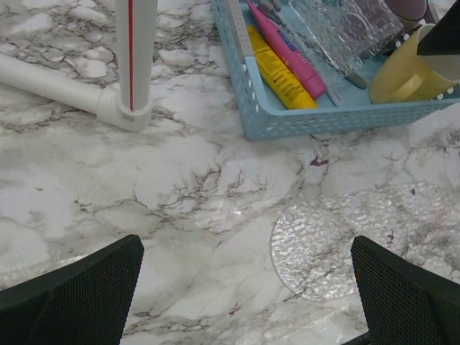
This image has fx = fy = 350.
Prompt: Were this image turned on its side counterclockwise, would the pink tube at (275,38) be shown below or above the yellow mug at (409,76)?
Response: below

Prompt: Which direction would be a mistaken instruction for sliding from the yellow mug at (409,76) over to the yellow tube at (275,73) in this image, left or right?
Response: right

